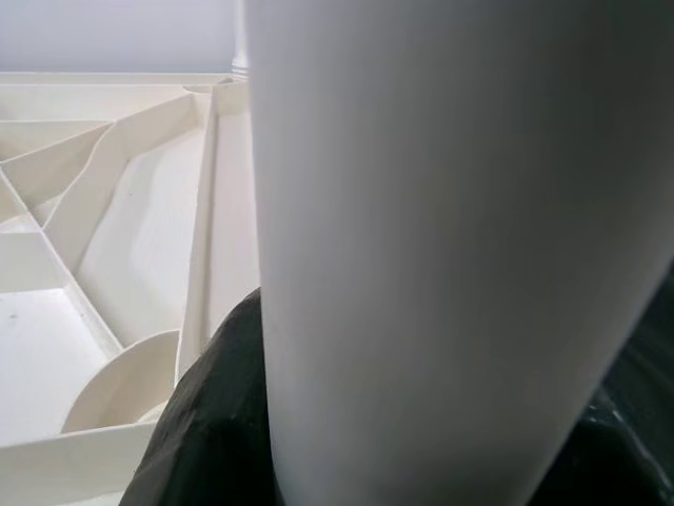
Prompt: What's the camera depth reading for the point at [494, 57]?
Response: Somewhere near 41 mm.

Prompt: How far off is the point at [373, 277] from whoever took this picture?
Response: 51 mm from the camera.

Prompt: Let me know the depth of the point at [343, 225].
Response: 51 mm.

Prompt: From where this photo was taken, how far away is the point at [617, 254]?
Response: It's roughly 56 mm from the lens.

